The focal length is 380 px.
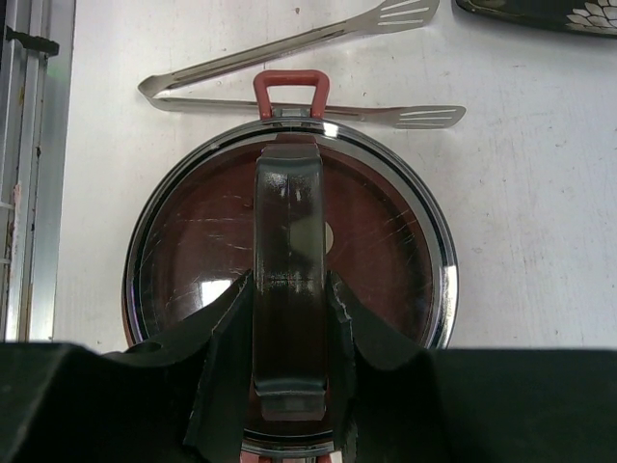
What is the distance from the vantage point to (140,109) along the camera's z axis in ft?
1.095

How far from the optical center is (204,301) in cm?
16.0

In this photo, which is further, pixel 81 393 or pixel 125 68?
pixel 125 68

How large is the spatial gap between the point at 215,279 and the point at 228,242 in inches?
0.65

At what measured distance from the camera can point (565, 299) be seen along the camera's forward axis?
31.5 centimetres

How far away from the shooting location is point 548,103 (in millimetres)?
349

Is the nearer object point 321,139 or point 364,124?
point 321,139

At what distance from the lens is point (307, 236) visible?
0.411 feet

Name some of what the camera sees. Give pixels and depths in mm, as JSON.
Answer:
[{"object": "lid handle", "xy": [289, 222], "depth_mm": 126}]

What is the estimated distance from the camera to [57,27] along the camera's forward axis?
1.186ft

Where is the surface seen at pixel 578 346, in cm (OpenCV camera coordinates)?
(22.3, 9.0, 30.8)

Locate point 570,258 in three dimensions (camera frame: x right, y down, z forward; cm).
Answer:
(22.5, 1.9, 32.2)

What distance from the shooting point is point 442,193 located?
0.329 meters

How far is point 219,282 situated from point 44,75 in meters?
0.337

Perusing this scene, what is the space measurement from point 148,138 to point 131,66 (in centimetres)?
7.4

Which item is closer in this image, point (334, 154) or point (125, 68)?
point (334, 154)

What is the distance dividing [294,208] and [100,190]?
259 mm

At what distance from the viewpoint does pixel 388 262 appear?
169 millimetres
